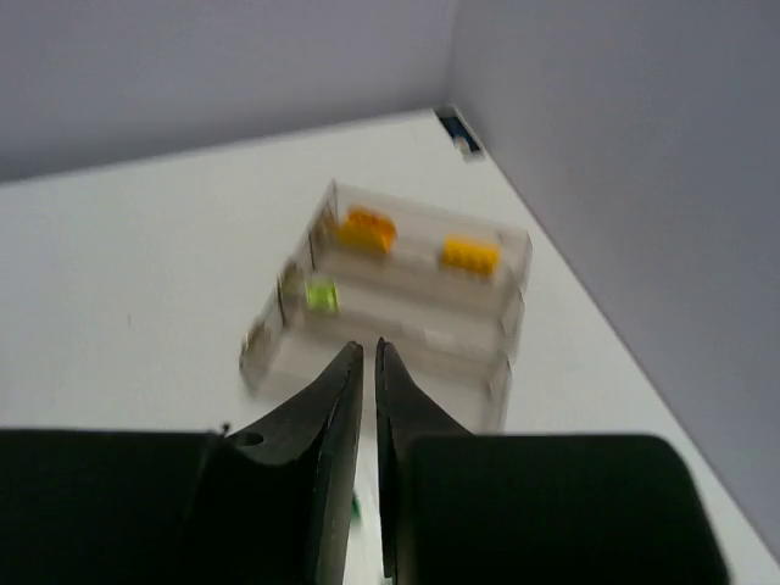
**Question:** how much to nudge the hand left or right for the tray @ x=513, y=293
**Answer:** right: 142 mm

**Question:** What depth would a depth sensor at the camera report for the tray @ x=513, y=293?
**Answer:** around 532 mm

